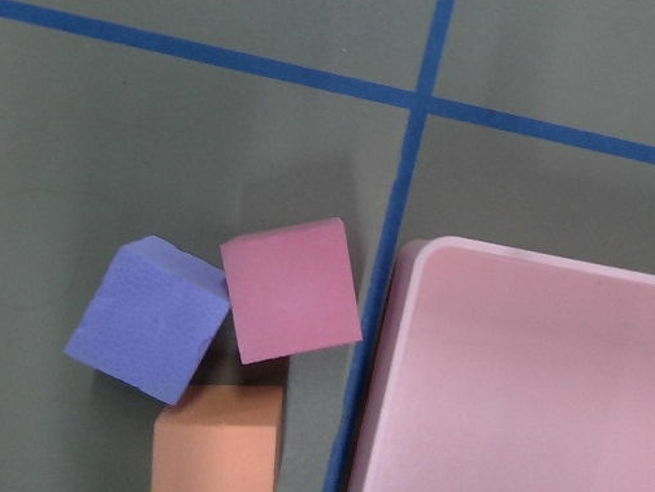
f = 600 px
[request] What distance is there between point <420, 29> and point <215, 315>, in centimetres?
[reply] about 19.4 cm
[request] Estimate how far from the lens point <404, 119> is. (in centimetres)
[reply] about 34.2 cm
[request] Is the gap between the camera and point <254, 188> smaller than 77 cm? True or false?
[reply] true
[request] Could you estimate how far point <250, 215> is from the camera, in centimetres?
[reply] about 34.6 cm
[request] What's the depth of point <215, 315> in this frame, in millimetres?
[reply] about 293 mm
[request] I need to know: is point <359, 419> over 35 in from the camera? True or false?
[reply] false
